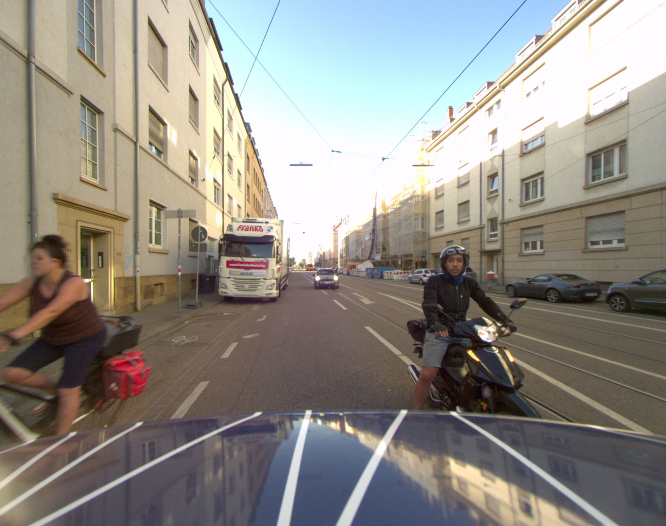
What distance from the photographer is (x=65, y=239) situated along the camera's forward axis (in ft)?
19.3

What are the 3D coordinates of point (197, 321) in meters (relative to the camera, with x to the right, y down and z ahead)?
(-4.16, 1.78, 8.20)

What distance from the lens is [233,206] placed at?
23.0 meters

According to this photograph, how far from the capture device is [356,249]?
61.6 m

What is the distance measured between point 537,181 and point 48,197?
26028 mm

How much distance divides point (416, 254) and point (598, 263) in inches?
816

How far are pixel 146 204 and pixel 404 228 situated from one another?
2939 cm

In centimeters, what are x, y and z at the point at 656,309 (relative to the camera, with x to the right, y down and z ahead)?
(979, 145, 949)

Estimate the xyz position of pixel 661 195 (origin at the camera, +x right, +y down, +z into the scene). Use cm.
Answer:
(1317, -272, 1270)

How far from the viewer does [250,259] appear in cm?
1125

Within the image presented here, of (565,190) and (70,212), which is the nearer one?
(70,212)

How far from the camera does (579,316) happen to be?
10271 millimetres

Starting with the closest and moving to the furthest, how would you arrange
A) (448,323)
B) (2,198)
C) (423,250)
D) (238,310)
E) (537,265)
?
(448,323)
(2,198)
(238,310)
(537,265)
(423,250)

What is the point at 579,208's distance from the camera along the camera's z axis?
15.9 metres

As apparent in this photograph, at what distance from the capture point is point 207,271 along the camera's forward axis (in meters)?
15.7

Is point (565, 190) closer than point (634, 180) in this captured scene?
No

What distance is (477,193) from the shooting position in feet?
79.4

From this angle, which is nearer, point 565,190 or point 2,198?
point 2,198

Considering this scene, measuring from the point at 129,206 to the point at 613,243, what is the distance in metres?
20.5

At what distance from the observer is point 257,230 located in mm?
11486

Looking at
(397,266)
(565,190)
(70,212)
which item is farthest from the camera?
(397,266)

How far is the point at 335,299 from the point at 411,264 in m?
24.8

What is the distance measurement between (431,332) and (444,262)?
28.9 m
